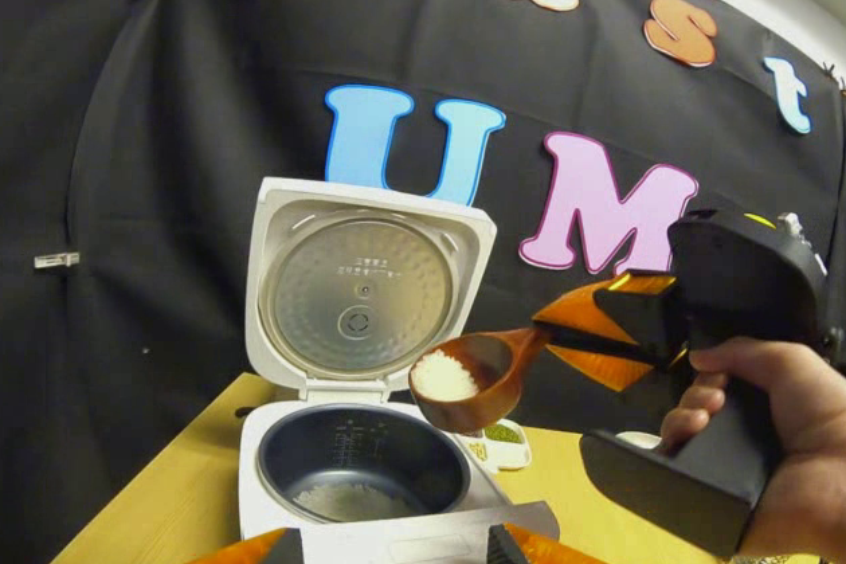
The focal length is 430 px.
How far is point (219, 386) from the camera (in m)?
0.872
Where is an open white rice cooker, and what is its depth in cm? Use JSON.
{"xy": [371, 490], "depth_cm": 50.6}
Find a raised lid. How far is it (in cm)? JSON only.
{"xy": [361, 290], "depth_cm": 44.0}
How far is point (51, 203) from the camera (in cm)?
59.9
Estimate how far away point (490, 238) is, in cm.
42.4
